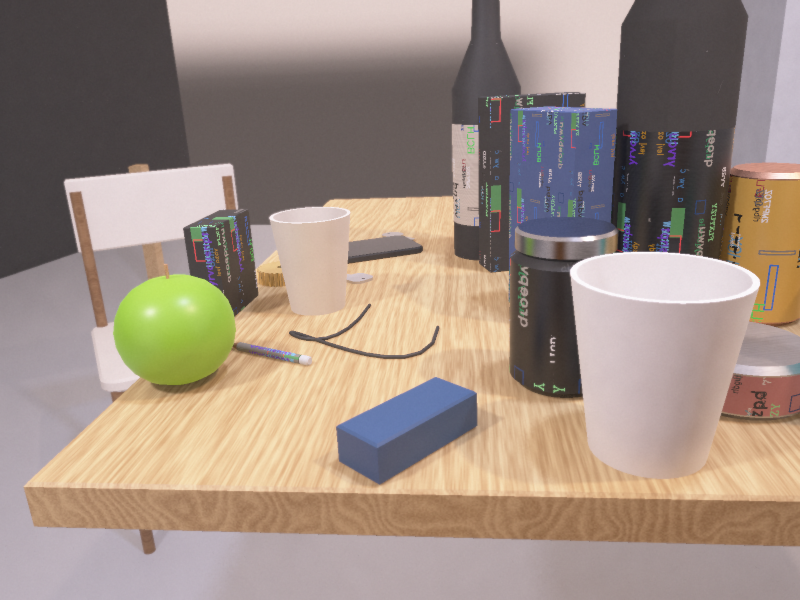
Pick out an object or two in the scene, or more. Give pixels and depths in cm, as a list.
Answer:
- block (406,428): 35.0 cm
- can (766,236): 50.1 cm

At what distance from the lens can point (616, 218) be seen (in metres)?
0.535

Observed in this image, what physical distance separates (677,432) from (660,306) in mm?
71

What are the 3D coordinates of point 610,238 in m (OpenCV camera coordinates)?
(0.127, -0.037, 0.397)

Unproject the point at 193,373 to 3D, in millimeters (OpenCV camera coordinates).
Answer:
(-141, 50, 449)

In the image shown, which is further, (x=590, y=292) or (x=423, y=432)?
(x=423, y=432)

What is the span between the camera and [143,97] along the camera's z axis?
5.097m

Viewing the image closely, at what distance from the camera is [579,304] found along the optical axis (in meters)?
0.334

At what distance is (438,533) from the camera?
0.345m

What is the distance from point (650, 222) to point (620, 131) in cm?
7.6

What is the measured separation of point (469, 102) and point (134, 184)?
1.266 metres

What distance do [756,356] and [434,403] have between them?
0.195m

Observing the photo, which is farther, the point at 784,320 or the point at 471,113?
the point at 471,113

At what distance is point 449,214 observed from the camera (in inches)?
39.43

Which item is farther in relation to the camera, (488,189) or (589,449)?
(488,189)

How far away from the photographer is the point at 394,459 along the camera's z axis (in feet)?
1.138

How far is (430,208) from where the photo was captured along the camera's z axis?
1053 mm

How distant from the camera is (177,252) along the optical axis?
443.5 centimetres
